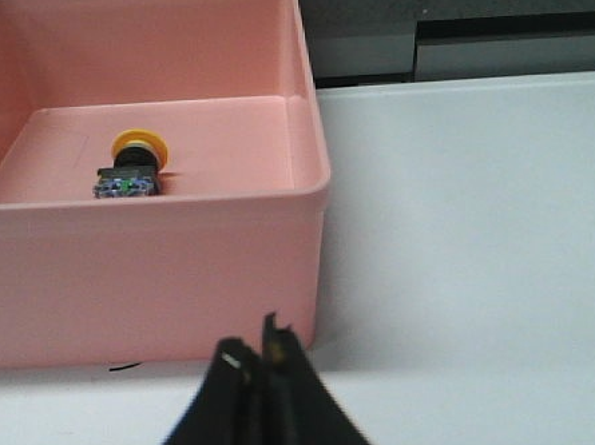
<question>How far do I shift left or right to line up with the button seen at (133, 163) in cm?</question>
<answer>8.1 centimeters to the left</answer>
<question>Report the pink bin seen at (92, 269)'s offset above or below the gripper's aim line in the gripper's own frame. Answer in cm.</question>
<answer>5.4 centimeters down</answer>
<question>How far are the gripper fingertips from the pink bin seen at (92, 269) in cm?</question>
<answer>~18.2 centimeters</answer>
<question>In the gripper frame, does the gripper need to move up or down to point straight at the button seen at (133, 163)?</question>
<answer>down</answer>
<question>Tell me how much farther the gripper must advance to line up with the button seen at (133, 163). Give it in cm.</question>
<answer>~31.7 centimeters</answer>
